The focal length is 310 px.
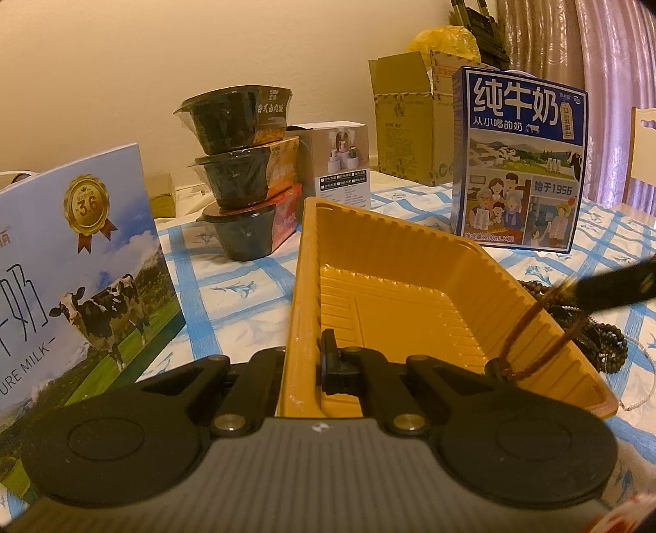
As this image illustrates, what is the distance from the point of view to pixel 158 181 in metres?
0.796

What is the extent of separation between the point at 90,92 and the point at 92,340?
0.973 m

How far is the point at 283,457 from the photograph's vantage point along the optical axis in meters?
0.048

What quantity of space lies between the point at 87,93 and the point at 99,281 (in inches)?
37.21

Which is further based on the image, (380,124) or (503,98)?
(380,124)

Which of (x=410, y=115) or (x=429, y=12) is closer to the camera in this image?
(x=410, y=115)

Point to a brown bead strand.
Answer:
(529, 340)

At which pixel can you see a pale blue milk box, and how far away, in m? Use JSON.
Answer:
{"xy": [82, 267], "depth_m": 0.184}

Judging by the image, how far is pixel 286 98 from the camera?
0.454 m

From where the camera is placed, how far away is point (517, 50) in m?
1.272

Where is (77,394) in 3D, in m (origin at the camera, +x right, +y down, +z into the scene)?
(-0.191, 0.107, 0.168)

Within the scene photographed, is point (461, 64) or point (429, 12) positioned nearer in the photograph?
point (461, 64)

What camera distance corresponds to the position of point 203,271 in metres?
0.431

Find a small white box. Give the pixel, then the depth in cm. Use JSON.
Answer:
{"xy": [340, 160], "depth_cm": 54.3}

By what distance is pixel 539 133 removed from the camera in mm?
340

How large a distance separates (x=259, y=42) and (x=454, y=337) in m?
1.124

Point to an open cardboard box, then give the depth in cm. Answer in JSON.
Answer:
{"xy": [410, 123], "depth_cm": 80.1}

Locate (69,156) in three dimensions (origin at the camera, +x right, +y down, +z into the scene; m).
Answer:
(-0.823, -0.341, 0.720)

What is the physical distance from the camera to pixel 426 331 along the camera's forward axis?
0.258 metres

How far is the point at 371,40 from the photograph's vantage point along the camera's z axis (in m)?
1.068

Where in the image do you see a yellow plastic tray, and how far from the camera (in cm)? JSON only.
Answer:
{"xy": [513, 287], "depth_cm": 24.1}

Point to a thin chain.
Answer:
(644,394)

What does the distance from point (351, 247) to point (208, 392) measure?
0.260m
